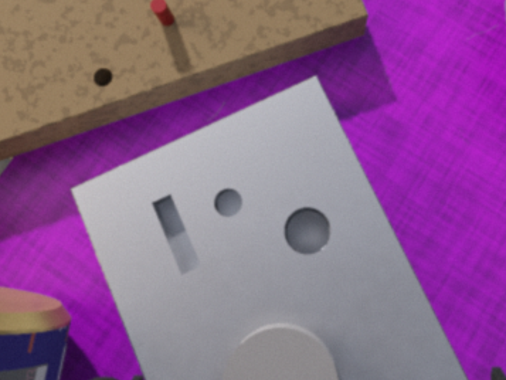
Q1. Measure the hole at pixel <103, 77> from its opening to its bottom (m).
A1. 0.012

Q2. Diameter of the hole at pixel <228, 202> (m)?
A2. 0.009

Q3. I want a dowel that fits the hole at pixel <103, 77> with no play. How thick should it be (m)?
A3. 0.007

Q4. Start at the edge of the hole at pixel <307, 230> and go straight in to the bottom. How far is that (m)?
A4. 0.020

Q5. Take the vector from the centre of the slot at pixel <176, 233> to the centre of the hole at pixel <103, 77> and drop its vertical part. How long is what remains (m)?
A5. 0.066

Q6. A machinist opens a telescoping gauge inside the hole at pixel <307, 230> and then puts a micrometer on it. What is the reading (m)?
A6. 0.015

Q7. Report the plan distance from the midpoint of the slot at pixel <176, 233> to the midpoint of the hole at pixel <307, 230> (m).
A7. 0.043

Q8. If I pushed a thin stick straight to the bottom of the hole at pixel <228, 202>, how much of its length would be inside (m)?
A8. 0.007

